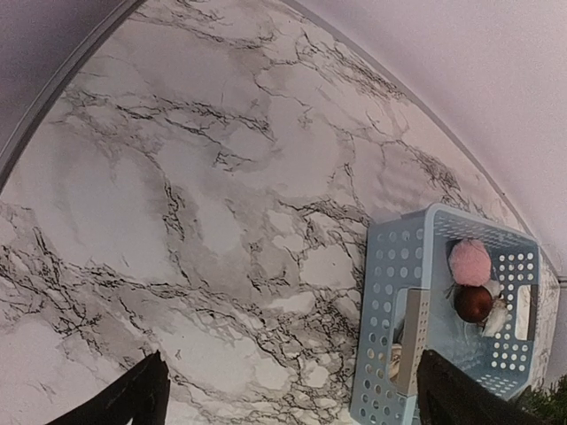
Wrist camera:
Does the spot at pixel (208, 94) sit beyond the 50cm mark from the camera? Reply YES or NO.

NO

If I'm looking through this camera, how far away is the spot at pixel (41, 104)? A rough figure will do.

16cm

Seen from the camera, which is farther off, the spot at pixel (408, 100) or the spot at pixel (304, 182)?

the spot at pixel (408, 100)

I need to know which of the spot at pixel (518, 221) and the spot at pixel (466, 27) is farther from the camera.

the spot at pixel (518, 221)

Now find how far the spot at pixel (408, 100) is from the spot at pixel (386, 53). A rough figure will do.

7cm

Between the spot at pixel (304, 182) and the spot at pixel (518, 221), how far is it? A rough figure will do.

49cm

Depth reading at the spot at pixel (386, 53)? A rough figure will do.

33cm

